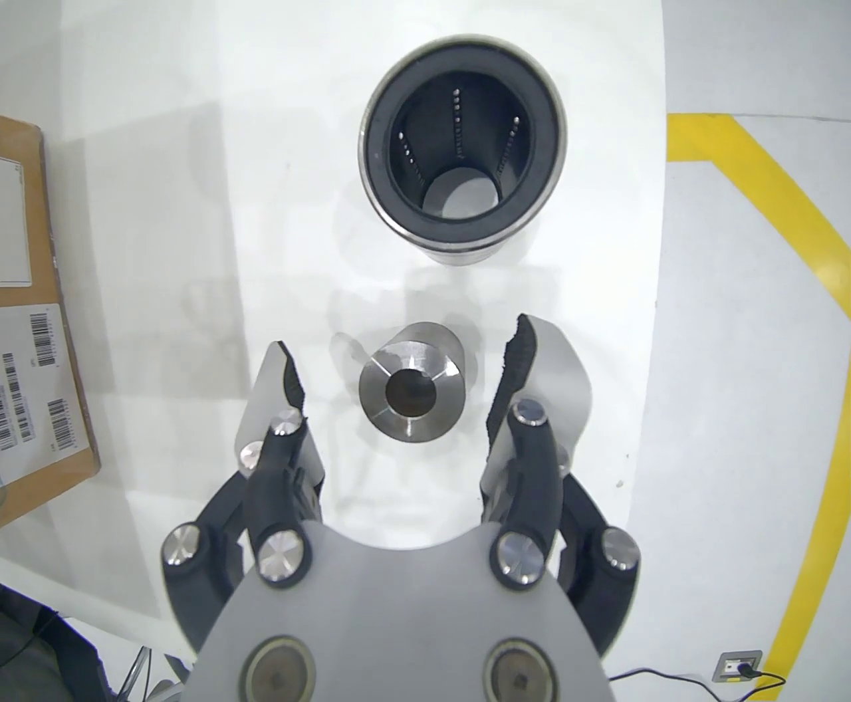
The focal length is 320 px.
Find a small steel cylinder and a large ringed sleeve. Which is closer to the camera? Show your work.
Small steel cylinder: pixel (409, 391), depth ≈ 10.9 cm
Large ringed sleeve: pixel (462, 173), depth ≈ 13.9 cm
Depths: 10.9 < 13.9
Answer: small steel cylinder
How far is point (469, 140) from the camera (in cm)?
10.8
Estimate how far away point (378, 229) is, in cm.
15.1
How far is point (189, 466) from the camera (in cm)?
19.9
